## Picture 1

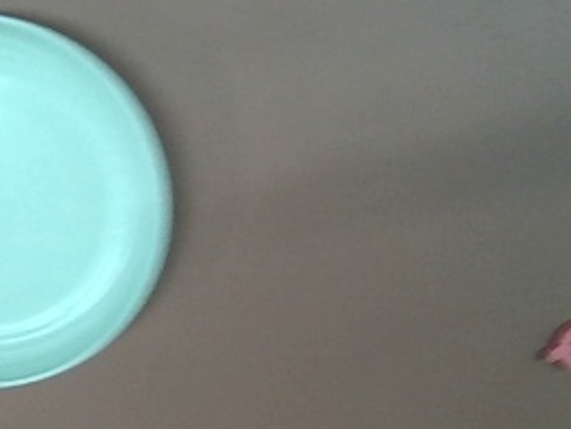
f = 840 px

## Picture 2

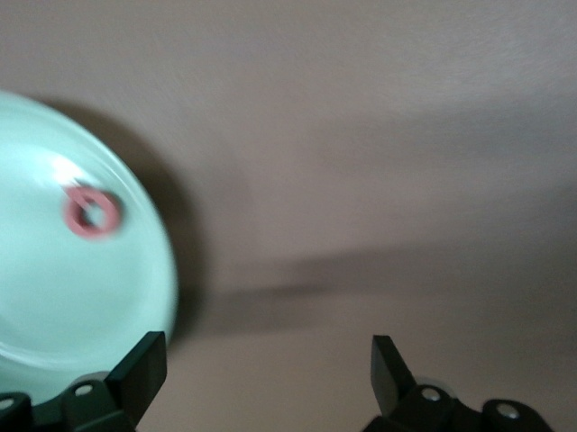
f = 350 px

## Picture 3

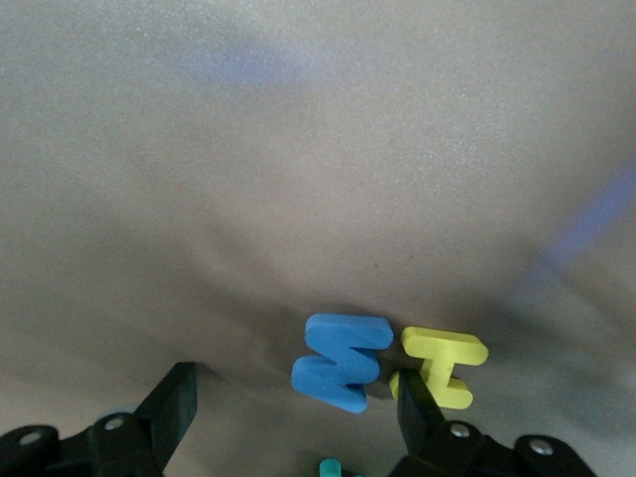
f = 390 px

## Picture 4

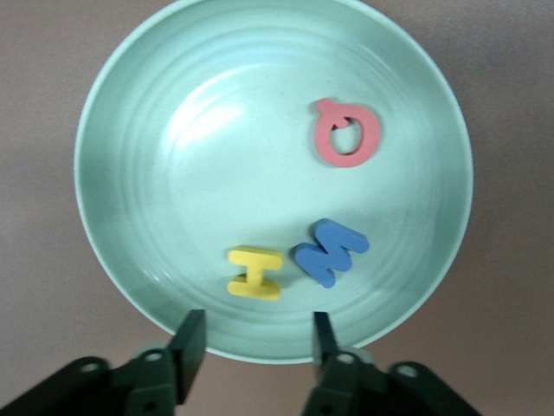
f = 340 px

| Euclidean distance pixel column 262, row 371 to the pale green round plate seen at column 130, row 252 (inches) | 5.1 |
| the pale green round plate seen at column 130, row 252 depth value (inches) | 7.8 |
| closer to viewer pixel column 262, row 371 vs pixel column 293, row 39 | pixel column 293, row 39 |
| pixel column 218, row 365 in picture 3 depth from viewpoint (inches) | 5.8 |
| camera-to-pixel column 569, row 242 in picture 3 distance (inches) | 5.5 |
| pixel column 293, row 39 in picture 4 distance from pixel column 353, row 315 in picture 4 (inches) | 6.2 |
